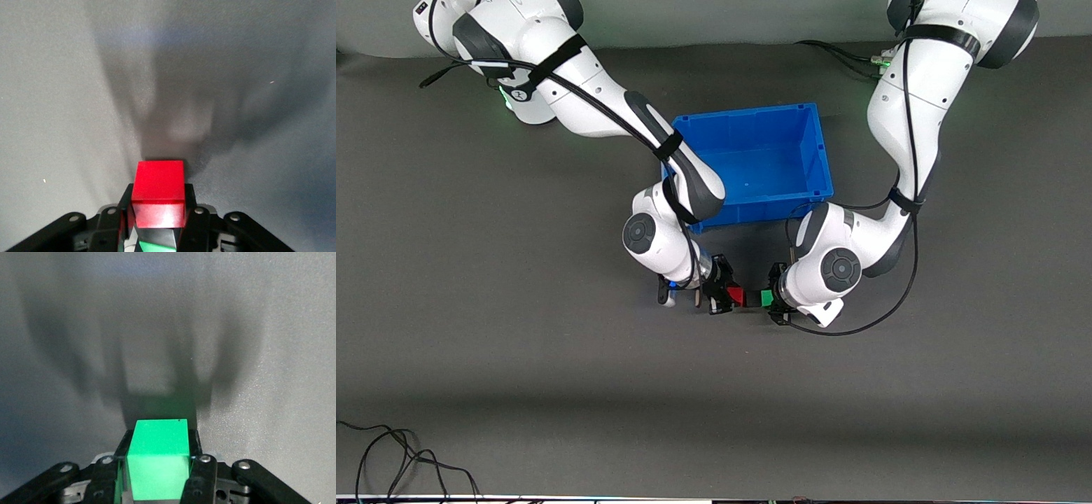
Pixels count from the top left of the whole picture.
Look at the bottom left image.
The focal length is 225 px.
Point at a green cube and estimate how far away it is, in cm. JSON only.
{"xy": [159, 458], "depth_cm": 11.8}
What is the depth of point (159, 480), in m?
0.12
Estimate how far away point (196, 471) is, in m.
0.10
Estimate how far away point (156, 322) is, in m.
0.13
